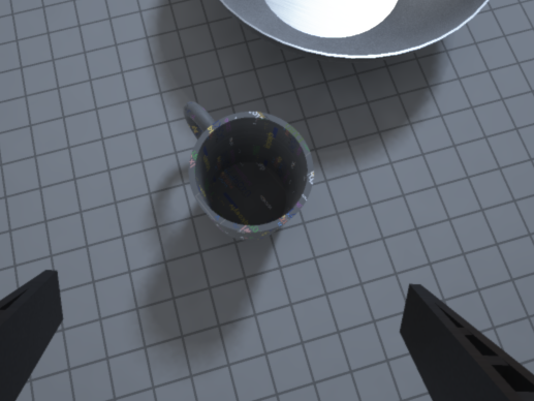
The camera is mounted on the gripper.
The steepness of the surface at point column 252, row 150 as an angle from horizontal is 87°.
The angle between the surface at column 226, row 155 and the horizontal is 87°.
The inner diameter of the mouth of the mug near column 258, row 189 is 2.6 inches.
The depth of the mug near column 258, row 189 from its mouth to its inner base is 3.1 inches.
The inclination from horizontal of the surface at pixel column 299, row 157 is 87°.
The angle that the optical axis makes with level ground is 78°.
